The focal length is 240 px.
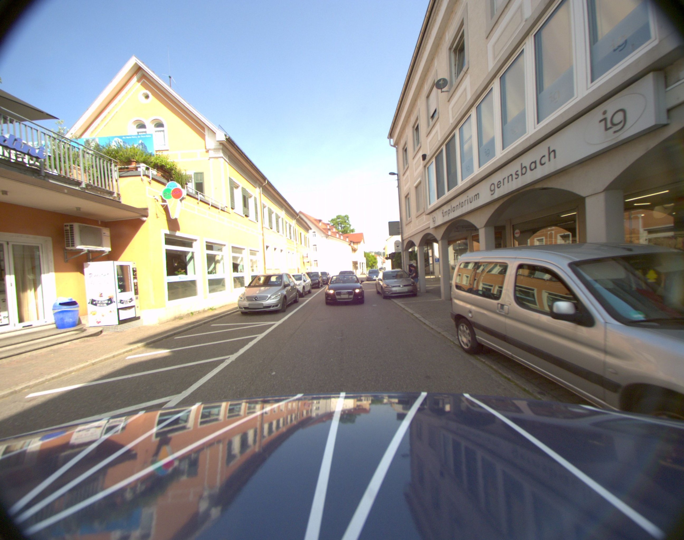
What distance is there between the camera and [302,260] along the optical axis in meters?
32.6

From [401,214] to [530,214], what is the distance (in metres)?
8.93

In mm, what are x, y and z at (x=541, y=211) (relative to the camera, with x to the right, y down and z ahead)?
(6806, -2103, 8230)

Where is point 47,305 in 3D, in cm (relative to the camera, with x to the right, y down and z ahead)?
(-749, 84, 608)

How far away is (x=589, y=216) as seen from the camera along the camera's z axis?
396cm

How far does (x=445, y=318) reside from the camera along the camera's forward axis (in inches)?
296

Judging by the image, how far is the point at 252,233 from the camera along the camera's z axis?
52.2ft

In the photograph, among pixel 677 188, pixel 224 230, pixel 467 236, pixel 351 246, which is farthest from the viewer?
pixel 351 246

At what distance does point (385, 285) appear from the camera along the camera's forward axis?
12267mm

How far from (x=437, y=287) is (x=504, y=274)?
14.4 meters

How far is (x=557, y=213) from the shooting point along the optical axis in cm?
802

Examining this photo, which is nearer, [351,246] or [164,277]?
[164,277]

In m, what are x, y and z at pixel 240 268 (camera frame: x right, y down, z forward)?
(-6.37, -0.27, 14.79)

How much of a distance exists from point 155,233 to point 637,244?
725 inches

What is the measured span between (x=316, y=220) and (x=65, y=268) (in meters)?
48.8

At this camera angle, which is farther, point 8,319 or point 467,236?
point 467,236

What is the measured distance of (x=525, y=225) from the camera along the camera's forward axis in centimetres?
986

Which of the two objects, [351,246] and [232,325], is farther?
[351,246]

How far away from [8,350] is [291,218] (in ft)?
78.5

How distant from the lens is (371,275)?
31424 millimetres

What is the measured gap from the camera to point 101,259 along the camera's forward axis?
6.97 metres

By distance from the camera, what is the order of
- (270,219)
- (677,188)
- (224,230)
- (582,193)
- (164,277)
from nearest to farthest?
(582,193), (677,188), (164,277), (224,230), (270,219)

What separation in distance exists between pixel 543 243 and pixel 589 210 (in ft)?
24.8
